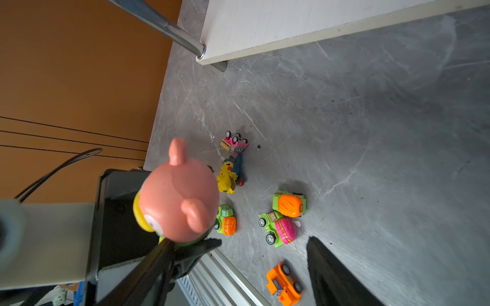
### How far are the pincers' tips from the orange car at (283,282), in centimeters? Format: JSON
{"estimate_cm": 18.5}

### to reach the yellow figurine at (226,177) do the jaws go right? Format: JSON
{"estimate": false}

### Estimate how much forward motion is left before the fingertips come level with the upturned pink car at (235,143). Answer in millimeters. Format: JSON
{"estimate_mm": 226}

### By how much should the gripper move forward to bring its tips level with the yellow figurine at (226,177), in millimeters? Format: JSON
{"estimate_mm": 182}

